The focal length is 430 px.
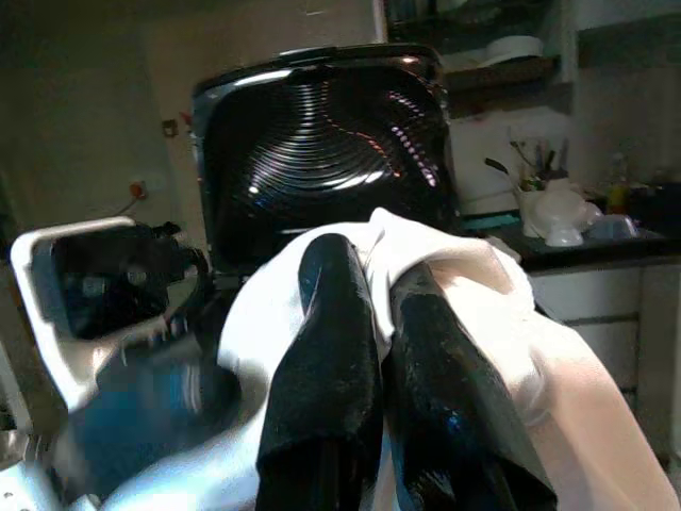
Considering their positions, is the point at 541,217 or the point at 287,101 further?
the point at 541,217

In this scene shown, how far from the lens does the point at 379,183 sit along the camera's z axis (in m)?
0.639

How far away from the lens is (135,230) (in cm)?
18.8

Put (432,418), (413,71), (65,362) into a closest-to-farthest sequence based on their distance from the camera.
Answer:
1. (432,418)
2. (65,362)
3. (413,71)

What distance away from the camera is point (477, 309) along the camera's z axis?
9.4 cm

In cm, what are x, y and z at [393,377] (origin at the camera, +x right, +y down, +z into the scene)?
(0.8, 2.0, 6.7)

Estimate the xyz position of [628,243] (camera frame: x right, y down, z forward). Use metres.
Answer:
(0.641, -0.016, 0.959)

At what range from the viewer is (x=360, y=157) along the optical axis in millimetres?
646

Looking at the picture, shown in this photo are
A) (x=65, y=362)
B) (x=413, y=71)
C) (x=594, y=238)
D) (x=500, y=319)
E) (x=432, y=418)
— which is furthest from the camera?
(x=594, y=238)

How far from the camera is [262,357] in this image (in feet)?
0.320

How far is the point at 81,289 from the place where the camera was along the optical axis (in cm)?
16.6

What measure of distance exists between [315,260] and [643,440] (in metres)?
0.088

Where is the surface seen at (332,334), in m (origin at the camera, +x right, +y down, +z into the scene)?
(-0.001, 0.013, 0.065)

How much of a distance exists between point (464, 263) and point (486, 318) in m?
0.013

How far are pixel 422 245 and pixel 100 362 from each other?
14.0cm

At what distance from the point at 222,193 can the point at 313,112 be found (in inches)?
7.39

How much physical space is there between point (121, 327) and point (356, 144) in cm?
51.8

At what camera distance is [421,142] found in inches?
24.79

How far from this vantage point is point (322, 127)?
0.645 meters

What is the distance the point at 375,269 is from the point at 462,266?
0.025 meters

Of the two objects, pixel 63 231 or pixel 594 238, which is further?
pixel 594 238

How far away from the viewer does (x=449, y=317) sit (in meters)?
0.069

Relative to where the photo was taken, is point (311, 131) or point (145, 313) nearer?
point (145, 313)
